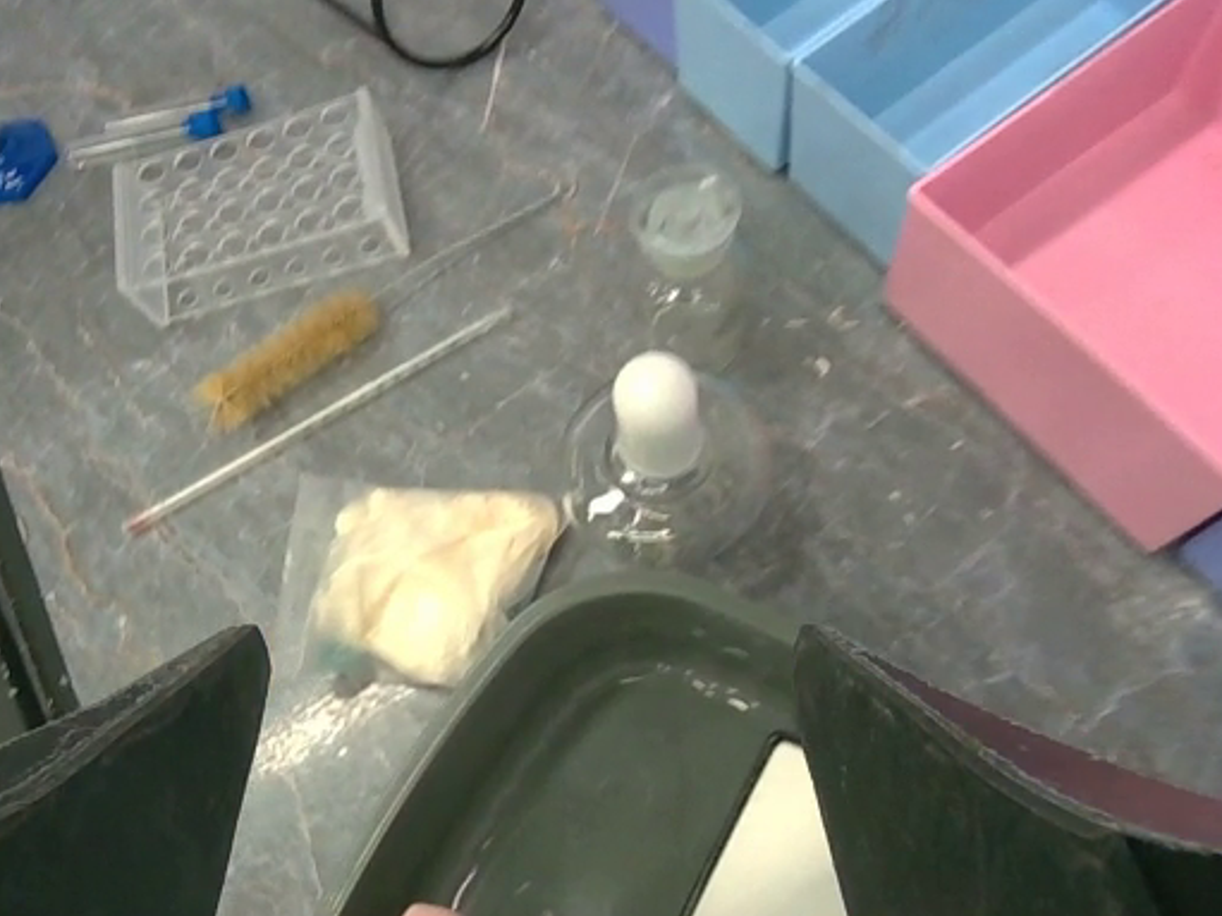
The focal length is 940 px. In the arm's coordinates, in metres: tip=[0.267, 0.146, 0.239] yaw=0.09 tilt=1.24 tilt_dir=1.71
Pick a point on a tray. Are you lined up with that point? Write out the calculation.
Tray: at (567, 814)
Going straight down, the gripper lands at: (618, 792)
Offset right in the image ≈ -0.020 m
Offset up in the image ≈ -0.008 m
Image right, in the arm's axes = (cos(yaw), sin(yaw)) = (cos(0.09), sin(0.09)) = (0.996, 0.090)
Image up, in the arm's axes = (-sin(yaw), cos(yaw)) = (-0.090, 0.996)
Move = offset right × image right + offset up × image up = -0.020 × (0.996, 0.090) + (-0.008) × (-0.090, 0.996) = (-0.019, -0.010) m
Goal = tip + move = (0.267, 0.146) + (-0.019, -0.010) = (0.248, 0.136) m
Distance to move = √((-0.019)² + (-0.010)²) = 0.021 m
Lined up (within 0.02 m)? 0.021 ≥ 0.02, so no
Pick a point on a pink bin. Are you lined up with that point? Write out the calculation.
Pink bin: at (1103, 264)
Going straight down, the gripper lands at: (618, 792)
Offset right in the image ≈ 0.208 m
Offset up in the image ≈ 0.204 m
Image right, in the arm's axes = (cos(yaw), sin(yaw)) = (cos(0.09), sin(0.09)) = (0.996, 0.090)
Image up, in the arm's axes = (-sin(yaw), cos(yaw)) = (-0.090, 0.996)
Move = offset right × image right + offset up × image up = 0.208 × (0.996, 0.090) + 0.204 × (-0.090, 0.996) = (0.189, 0.222) m
Goal = tip + move = (0.267, 0.146) + (0.189, 0.222) = (0.456, 0.368) m
Distance to move = √(0.189² + 0.222²) = 0.292 m
Lined up (within 0.02 m)? 0.292 ≥ 0.02, so no
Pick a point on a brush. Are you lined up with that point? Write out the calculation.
Brush: at (338, 324)
Going straight down, the gripper lands at: (618, 792)
Offset right in the image ≈ -0.119 m
Offset up in the image ≈ 0.207 m
Image right, in the arm's axes = (cos(yaw), sin(yaw)) = (cos(0.09), sin(0.09)) = (0.996, 0.090)
Image up, in the arm's axes = (-sin(yaw), cos(yaw)) = (-0.090, 0.996)
Move = offset right × image right + offset up × image up = -0.119 × (0.996, 0.090) + 0.207 × (-0.090, 0.996) = (-0.137, 0.195) m
Goal = tip + move = (0.267, 0.146) + (-0.137, 0.195) = (0.130, 0.341) m
Distance to move = √((-0.137)² + 0.195²) = 0.238 m
Lined up (within 0.02 m)? 0.238 ≥ 0.02, so no
